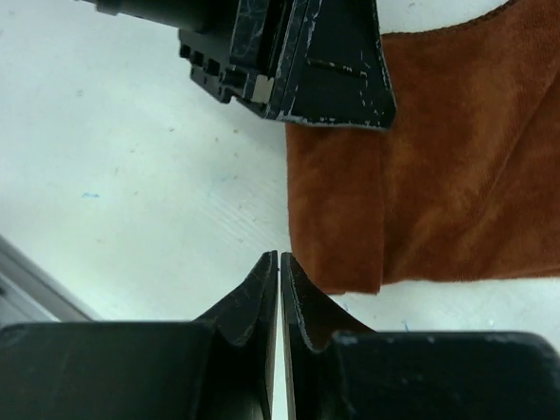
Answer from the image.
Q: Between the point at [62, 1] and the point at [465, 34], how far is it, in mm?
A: Around 292 mm.
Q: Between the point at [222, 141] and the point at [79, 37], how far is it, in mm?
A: Around 145 mm.
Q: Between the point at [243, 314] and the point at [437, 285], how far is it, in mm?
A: Around 185 mm.
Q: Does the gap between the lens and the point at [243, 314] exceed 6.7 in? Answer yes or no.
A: No.
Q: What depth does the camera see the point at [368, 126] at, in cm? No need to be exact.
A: Around 19 cm.
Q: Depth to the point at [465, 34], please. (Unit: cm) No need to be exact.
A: Around 21 cm.
